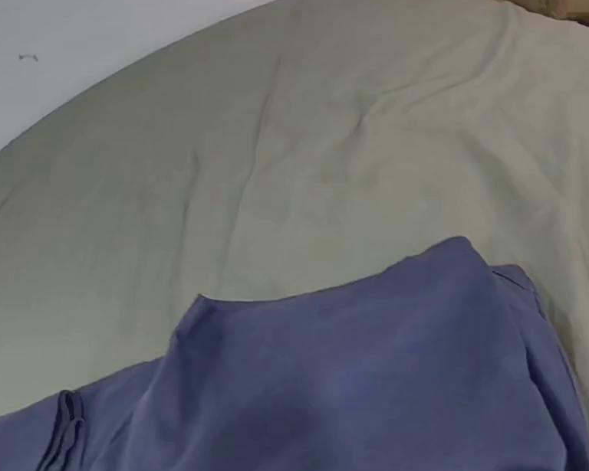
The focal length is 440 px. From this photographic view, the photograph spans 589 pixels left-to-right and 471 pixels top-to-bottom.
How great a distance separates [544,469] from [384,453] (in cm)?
6.3

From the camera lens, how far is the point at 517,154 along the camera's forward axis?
0.968 feet

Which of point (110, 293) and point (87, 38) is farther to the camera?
point (87, 38)

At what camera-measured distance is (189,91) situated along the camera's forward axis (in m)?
0.628

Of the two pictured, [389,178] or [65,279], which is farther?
[65,279]

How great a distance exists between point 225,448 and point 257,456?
0.74 inches

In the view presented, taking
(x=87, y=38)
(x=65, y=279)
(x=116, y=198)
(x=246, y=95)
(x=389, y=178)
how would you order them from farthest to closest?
(x=87, y=38) → (x=246, y=95) → (x=116, y=198) → (x=65, y=279) → (x=389, y=178)

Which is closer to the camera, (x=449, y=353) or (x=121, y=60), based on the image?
(x=449, y=353)

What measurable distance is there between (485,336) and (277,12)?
0.857 metres

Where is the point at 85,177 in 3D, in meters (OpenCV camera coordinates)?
(-0.272, -0.089, 0.541)

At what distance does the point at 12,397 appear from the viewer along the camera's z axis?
0.951 ft

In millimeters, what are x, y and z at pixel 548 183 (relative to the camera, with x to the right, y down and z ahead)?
(169, -44, 265)

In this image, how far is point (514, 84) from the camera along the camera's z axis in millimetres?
371

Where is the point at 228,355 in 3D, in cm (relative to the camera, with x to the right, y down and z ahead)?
(-3.5, 6.2, 21.9)

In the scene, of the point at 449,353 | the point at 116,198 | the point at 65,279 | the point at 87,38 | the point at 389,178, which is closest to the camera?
the point at 449,353

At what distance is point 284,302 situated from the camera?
0.237 meters

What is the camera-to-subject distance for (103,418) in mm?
237

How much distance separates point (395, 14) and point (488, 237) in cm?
51.0

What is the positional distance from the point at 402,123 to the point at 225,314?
0.230m

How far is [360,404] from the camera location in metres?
0.169

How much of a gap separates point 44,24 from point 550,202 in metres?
1.149

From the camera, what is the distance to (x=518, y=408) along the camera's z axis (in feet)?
0.467

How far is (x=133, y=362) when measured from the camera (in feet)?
0.870
